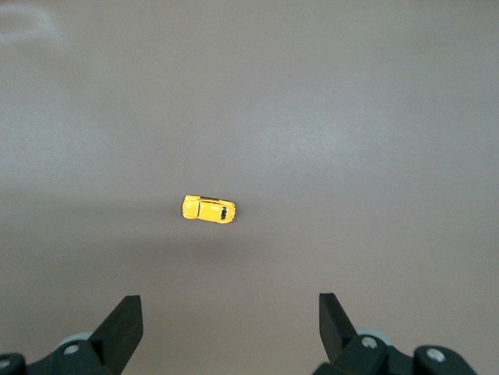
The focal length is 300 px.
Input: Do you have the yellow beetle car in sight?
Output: yes
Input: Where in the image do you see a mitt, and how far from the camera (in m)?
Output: no mitt in this image
